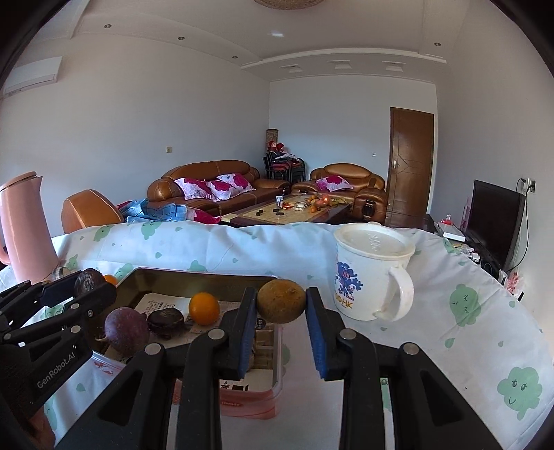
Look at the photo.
<question>The surface at <413, 158> to the surface at <293, 122>, how far?</question>
<answer>259 centimetres.</answer>
<question>please estimate depth for the surface at <293, 122></question>
<answer>412 centimetres.</answer>
<question>Does the camera see the surface at <411, 262> at a greater distance than the surface at <115, 139>? Write 1 for yes and 0 for no.</question>
<answer>0</answer>
<question>Tell me if the surface at <198, 273> is nearer to the camera than 50 centimetres. Write 1 for yes and 0 for no.</question>
<answer>1</answer>
